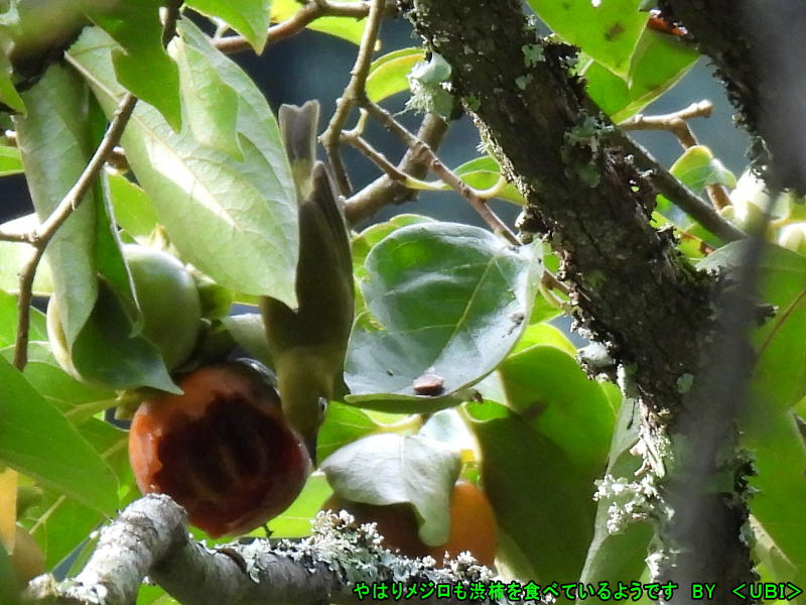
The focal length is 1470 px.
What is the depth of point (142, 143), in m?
0.409
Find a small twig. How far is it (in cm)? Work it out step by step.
Pixel: (60, 218)
Endpoints: (14, 365), (127, 93)
Span in the image = √((127 - 14)² + (365 - 93)²) = 295 px
Real span ≈ 7.5 cm
Distance = focal length · real span / span in the image = 1470 · 7.5 / 295 = 37.4 cm
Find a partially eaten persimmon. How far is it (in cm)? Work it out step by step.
Pixel: (220, 450)
Endpoints: (141, 403), (298, 492)
Span in the image = √((298 - 141)² + (492 - 403)²) = 180 px
Real span ≈ 5.4 cm
Distance = focal length · real span / span in the image = 1470 · 5.4 / 180 = 44.1 cm
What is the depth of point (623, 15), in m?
0.398
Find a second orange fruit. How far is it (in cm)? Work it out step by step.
Pixel: (406, 525)
Endpoints: (323, 507), (497, 533)
Span in the image = √((497 - 323)² + (533 - 507)²) = 176 px
Real span ≈ 5.4 cm
Distance = focal length · real span / span in the image = 1470 · 5.4 / 176 = 45.1 cm
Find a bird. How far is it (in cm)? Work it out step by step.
Pixel: (317, 288)
Endpoints: (311, 101), (314, 464)
Span in the image = √((314 - 311)² + (464 - 101)²) = 363 px
Real span ≈ 11.5 cm
Distance = focal length · real span / span in the image = 1470 · 11.5 / 363 = 46.6 cm
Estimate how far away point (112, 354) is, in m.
0.405
